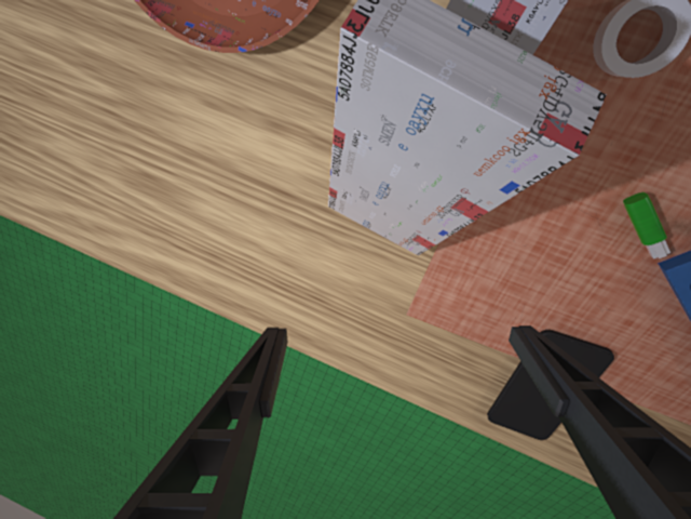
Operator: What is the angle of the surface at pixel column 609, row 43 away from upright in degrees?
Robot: 90
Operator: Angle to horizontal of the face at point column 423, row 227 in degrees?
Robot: 48
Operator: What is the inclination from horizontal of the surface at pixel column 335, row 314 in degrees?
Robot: 0
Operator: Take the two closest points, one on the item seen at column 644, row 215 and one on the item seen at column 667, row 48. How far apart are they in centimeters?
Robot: 9
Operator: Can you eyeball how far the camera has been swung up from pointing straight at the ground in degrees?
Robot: 33
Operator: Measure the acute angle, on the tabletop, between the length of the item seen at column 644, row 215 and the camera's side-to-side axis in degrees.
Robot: 54
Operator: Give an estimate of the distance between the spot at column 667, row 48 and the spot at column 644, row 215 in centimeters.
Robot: 12
